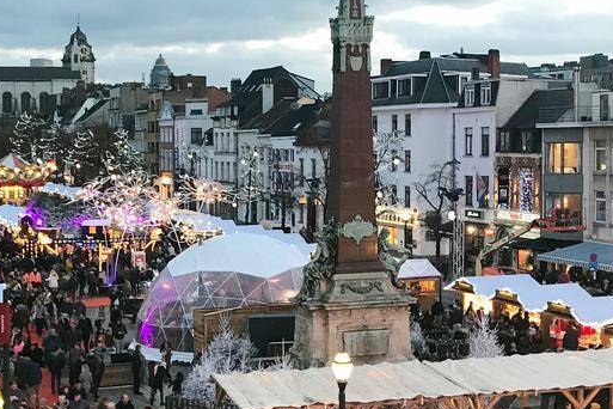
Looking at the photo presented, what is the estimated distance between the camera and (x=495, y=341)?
95.5ft

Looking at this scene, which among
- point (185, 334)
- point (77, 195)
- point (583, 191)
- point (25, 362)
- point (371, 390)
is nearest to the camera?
point (371, 390)

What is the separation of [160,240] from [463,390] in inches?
1457

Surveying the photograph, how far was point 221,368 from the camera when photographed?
83.9 ft

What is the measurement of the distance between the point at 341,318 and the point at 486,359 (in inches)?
172

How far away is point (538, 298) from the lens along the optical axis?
106 feet

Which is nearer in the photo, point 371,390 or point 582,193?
point 371,390

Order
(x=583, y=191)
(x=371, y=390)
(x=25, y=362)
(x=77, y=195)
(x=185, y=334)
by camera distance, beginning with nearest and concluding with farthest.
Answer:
(x=371, y=390)
(x=25, y=362)
(x=185, y=334)
(x=583, y=191)
(x=77, y=195)

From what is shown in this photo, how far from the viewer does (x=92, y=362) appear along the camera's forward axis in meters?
26.7

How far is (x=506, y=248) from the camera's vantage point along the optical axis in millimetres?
53827

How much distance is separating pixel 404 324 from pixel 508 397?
9.54ft

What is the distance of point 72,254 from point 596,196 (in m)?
25.6

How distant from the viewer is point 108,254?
53.6 meters

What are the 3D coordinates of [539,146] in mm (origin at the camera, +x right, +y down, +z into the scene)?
(11271, -2808, 53469)

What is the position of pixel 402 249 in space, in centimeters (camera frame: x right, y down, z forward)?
(239, 112, 2768)

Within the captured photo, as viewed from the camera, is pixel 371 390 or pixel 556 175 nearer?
pixel 371 390

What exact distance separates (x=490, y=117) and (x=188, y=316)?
29.5 metres

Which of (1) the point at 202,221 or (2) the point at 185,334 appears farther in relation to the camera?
(1) the point at 202,221

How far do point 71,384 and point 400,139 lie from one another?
39.3 meters

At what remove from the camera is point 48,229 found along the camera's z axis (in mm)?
56224

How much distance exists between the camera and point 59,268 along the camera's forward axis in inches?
1818

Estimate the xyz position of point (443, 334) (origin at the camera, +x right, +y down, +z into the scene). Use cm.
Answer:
(394, 372, 3178)

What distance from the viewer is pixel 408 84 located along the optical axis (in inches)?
2568
